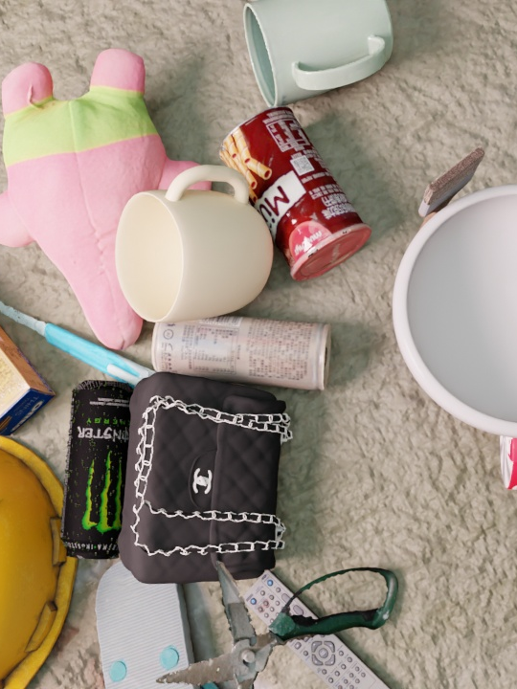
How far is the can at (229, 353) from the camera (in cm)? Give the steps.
Opposite edges: (152, 342), (328, 357)
Real size ≈ 14.0 cm
Apparent size = sqrt((328 - 152)^2 + (357 - 342)^2) = 177 px
Focal length ≈ 880 px
Distance = focal length * real size / apparent size = 880 * 14.0 / 177 = 69.6 cm
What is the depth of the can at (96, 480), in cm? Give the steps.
Opposite edges: (102, 380), (88, 559)
Real size ≈ 14.2 cm
Apparent size = sqrt((102 - 88)^2 + (559 - 380)^2) = 180 px
Distance = focal length * real size / apparent size = 880 * 14.2 / 180 = 69.4 cm
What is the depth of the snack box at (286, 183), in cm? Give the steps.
Opposite edges: (246, 120), (337, 265)
Real size ≈ 13.5 cm
Apparent size = sqrt((337 - 246)^2 + (265 - 120)^2) = 171 px
Distance = focal length * real size / apparent size = 880 * 13.5 / 171 = 69.5 cm
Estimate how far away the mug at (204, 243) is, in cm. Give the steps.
Opposite edges: (114, 243), (273, 243)
Real size ≈ 12.0 cm
Apparent size = 273 - 114 = 159 px
Distance = focal length * real size / apparent size = 880 * 12.0 / 159 = 66.4 cm
